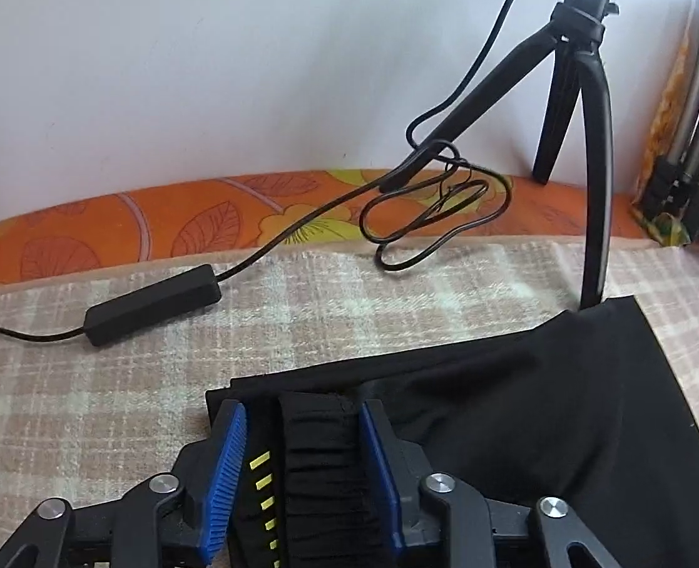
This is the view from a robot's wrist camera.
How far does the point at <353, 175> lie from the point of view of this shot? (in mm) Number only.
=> 278
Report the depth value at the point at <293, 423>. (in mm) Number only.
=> 125
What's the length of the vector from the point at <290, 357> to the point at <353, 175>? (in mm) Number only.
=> 159
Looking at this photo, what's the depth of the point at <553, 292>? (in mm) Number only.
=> 210
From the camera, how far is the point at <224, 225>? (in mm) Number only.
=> 232
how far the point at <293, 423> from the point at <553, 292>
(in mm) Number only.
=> 171
